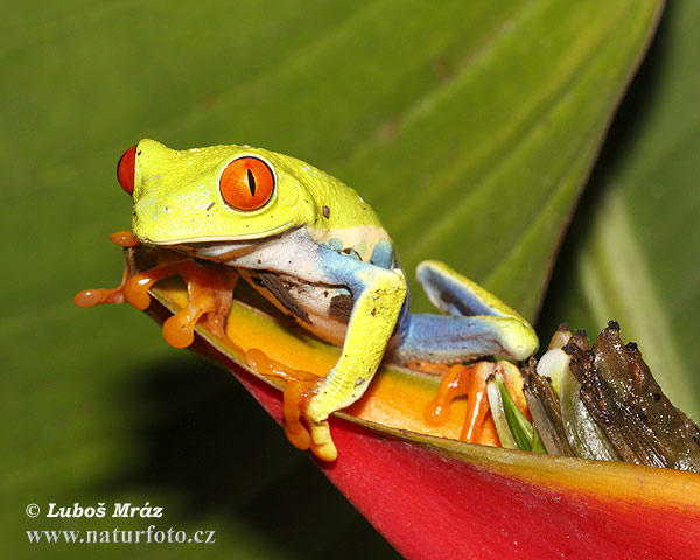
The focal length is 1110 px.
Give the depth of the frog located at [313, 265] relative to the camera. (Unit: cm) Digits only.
13.4

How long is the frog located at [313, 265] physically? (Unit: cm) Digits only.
5.2

